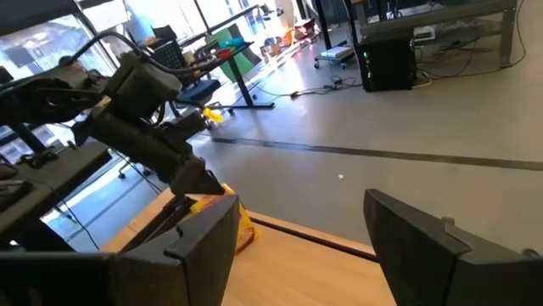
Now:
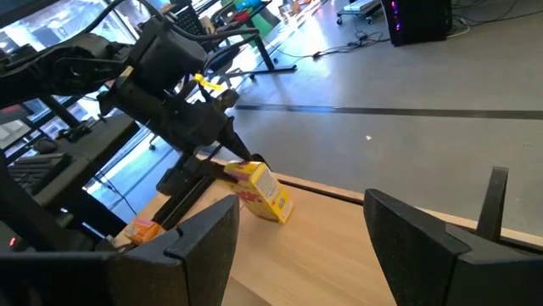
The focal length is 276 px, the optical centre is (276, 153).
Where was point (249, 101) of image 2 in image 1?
[225, 134]
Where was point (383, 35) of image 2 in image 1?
[356, 80]
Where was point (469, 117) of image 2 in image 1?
[433, 161]
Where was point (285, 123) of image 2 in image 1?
[261, 158]
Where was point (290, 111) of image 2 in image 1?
[266, 147]
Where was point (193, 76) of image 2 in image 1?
moved
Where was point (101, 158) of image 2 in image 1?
[66, 187]
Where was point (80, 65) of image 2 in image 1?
moved
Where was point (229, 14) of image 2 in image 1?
[212, 50]
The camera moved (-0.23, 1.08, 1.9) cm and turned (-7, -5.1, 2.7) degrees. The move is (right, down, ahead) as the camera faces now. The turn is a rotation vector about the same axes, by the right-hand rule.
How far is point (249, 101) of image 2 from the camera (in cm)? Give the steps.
Same point in image 1: (225, 134)
Lens distortion: small
Corrected for the turn = (225, 134) rotated by (7, 5.1, -2.7) degrees = (248, 102)
Parallax in x = 248 - 249 = -1 px, too small to triangulate
Estimated depth ~ 322.3 cm
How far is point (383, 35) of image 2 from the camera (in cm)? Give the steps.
Same point in image 1: (356, 80)
Lens distortion: small
Corrected for the turn = (356, 80) rotated by (7, 5.1, -2.7) degrees = (383, 35)
Parallax in x = 383 - 383 = 0 px, too small to triangulate
Estimated depth ~ 300.4 cm
